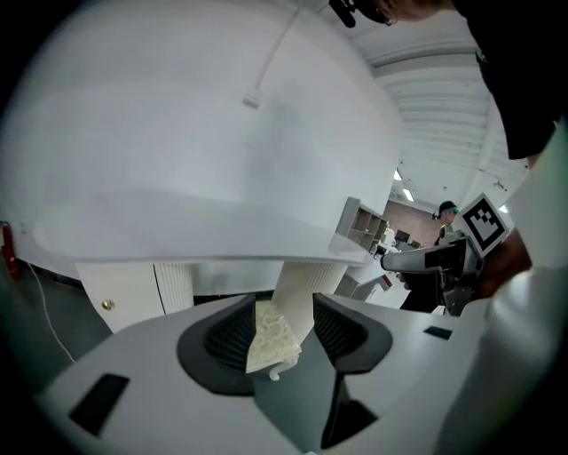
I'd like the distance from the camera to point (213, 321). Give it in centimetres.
Estimated at 6.1 cm.
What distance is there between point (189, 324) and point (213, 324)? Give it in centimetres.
It's about 1.4 cm.
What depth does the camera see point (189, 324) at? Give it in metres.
Maybe 0.055 m.
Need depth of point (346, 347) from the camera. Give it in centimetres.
Depth: 6.8 cm.
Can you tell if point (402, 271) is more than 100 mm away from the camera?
yes
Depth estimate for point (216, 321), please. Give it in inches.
Depth: 2.4 in.
